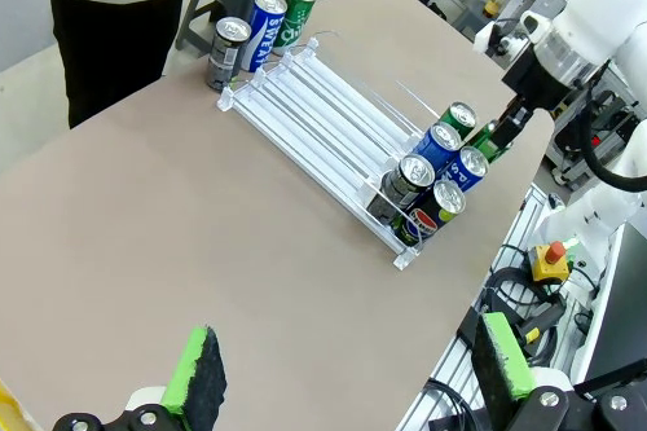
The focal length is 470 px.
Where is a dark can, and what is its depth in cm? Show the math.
Location: (410, 177)
Edges: (386, 173), (411, 201)
Size in pixels = √((411 - 386)² + (201 - 173)²) = 38 px
Physical size ≈ 5.1 cm
Depth = focal length · physical size / size in pixels = 470 · 5.1 / 38 = 63.1 cm
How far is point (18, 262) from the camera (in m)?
0.486
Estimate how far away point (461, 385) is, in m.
0.768
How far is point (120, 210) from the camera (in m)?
0.570
